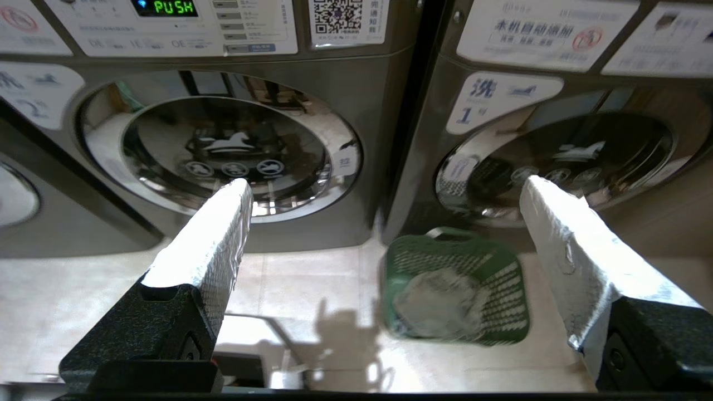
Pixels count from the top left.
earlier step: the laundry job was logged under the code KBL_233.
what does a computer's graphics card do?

it handles the work of drawing images and video for the screen.

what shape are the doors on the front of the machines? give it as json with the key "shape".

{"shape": "round"}

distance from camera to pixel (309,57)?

around 52.6 cm

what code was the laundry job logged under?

KBL_233

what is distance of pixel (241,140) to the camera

around 72.1 cm

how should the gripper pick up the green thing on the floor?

grip it firmly by the rim or handle and keep it level so nothing inside spills out.

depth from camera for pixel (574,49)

around 49.1 cm

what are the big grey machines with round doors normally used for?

they're normally used for washing clothes.

